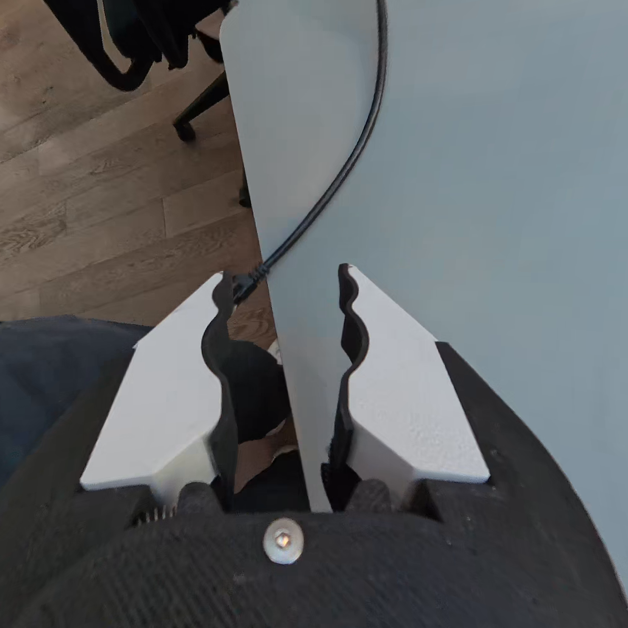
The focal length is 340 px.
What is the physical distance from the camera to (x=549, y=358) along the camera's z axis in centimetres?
18.4

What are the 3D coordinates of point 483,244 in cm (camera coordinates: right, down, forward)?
(9.6, -4.0, 20.0)

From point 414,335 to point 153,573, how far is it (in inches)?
3.09

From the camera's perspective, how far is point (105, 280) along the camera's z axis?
47.02 inches

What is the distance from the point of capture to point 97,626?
0.042 m

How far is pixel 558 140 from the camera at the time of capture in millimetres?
200

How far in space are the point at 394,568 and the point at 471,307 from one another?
0.558 feet

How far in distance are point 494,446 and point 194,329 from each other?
7.8cm

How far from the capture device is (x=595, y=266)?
0.610 feet

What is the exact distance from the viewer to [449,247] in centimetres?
20.4

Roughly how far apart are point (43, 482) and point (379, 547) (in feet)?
0.192

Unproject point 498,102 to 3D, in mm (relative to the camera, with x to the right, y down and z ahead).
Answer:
(111, -129, 211)

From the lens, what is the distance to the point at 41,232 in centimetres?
131.5

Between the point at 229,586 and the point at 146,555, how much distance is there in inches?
0.50

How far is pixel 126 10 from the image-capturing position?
1.937 feet

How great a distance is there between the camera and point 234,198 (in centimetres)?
111.9

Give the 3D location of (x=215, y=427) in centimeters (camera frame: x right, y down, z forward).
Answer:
(-2.1, 2.3, 7.1)

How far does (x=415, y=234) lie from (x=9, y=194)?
190.7 centimetres
